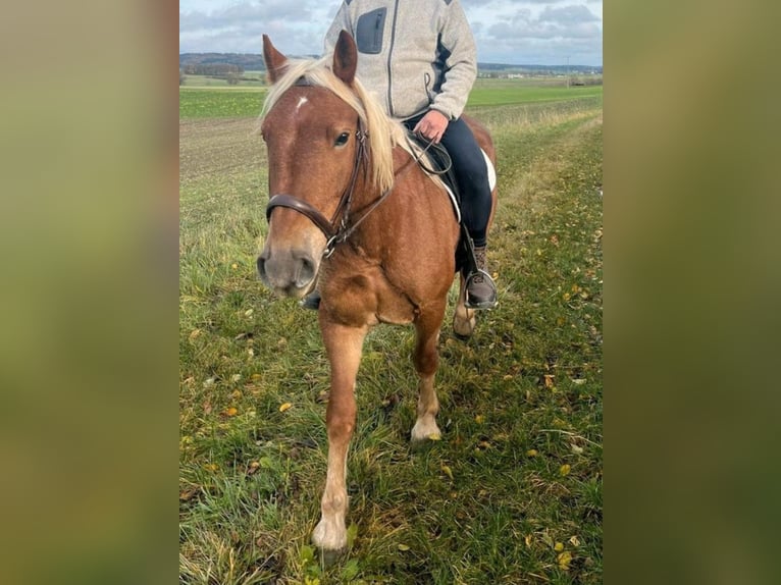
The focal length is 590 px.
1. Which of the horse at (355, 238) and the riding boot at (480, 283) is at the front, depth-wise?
the horse
